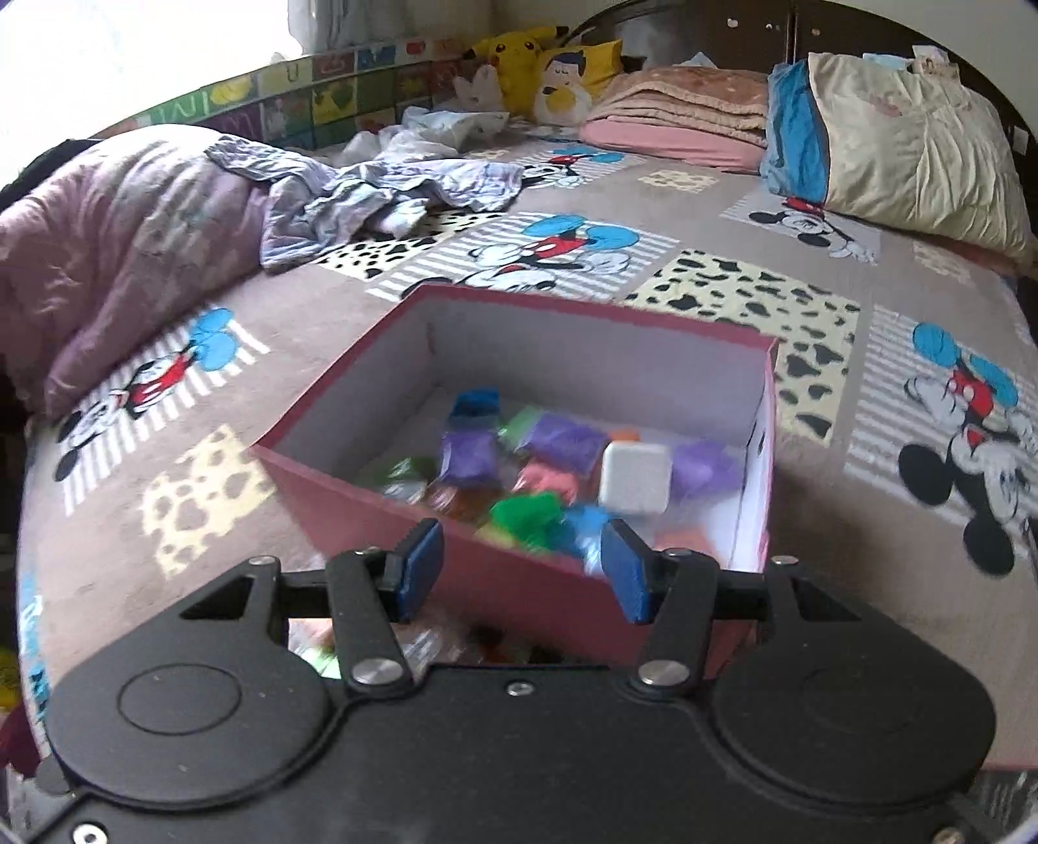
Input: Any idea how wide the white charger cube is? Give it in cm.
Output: 4.6 cm
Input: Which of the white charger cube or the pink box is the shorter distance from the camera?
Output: the white charger cube
